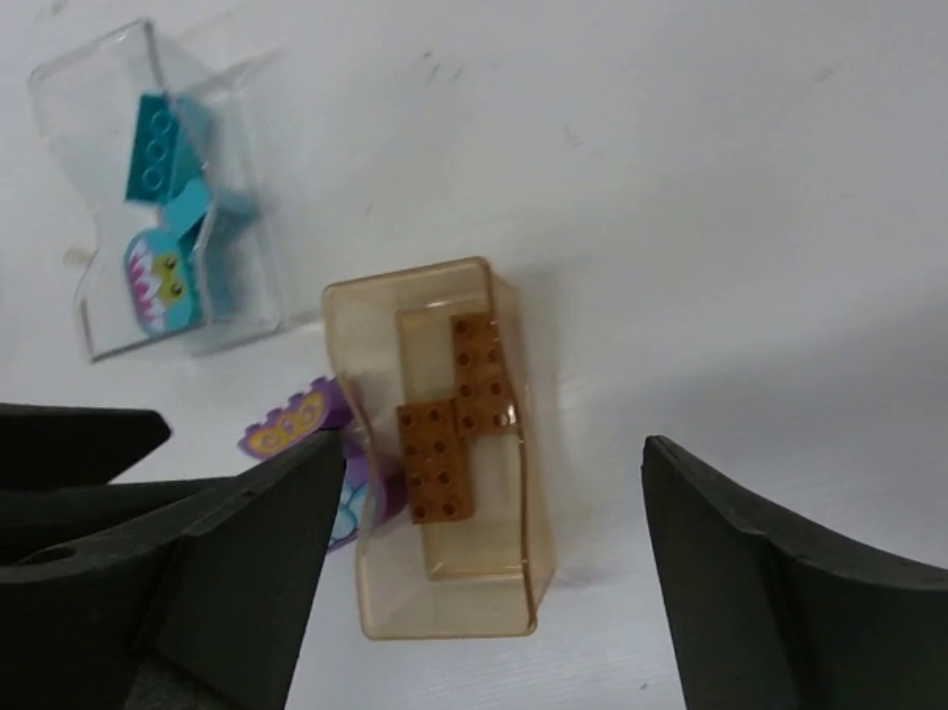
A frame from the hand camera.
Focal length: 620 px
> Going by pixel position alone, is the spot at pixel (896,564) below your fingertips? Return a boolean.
true
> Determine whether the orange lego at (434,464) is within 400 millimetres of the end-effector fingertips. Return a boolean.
true
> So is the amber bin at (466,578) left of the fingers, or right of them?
left
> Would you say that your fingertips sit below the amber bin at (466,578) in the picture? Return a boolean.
false
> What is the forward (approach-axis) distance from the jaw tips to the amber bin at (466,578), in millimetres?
approximately 43 millimetres
